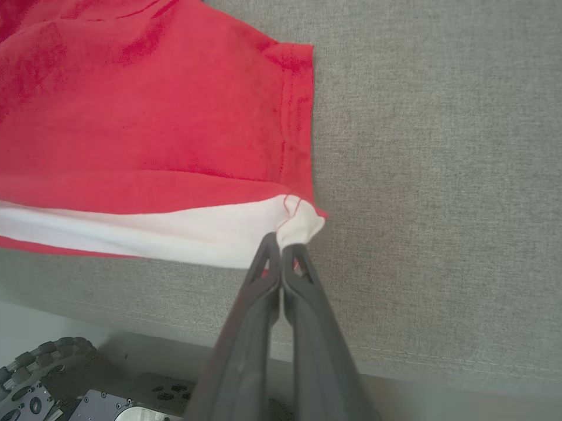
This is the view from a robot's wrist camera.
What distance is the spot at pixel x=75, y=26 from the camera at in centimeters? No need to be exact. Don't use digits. Twenty-one centimetres
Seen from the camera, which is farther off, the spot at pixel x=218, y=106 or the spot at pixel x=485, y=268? The spot at pixel x=218, y=106
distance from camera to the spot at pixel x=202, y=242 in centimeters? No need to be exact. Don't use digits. Seventeen centimetres
